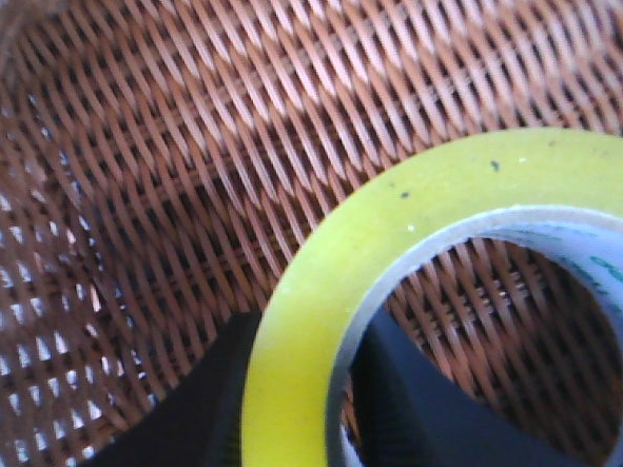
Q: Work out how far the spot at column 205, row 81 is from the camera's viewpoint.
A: Looking through the camera, the spot at column 205, row 81 is about 0.16 m away.
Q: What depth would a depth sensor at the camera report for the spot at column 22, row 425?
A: The z-distance from the camera to the spot at column 22, row 425 is 0.14 m.
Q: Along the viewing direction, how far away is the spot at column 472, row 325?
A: From the viewpoint of this photo, the spot at column 472, row 325 is 0.15 m away.
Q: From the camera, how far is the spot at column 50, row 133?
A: From where the picture was taken, the spot at column 50, row 133 is about 0.16 m away.
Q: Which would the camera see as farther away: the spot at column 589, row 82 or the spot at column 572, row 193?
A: When the spot at column 589, row 82 and the spot at column 572, row 193 are compared by camera distance, the farther is the spot at column 589, row 82.
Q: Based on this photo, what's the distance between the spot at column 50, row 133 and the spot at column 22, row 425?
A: The real-world distance between the spot at column 50, row 133 and the spot at column 22, row 425 is approximately 0.08 m.
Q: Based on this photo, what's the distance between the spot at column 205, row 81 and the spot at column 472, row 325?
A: The straight-line distance between the spot at column 205, row 81 and the spot at column 472, row 325 is 0.11 m.
